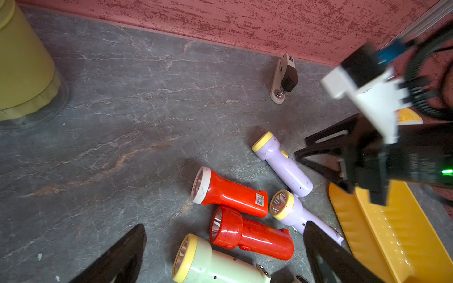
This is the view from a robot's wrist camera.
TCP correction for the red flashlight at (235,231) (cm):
1.3 right and 10.1 down
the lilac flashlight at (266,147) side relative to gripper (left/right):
right
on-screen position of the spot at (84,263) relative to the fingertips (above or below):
below
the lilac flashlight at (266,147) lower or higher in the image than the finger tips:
higher
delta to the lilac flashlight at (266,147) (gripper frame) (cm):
7.3 right, 4.9 down and 18.1 forward
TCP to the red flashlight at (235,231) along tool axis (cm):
7.0
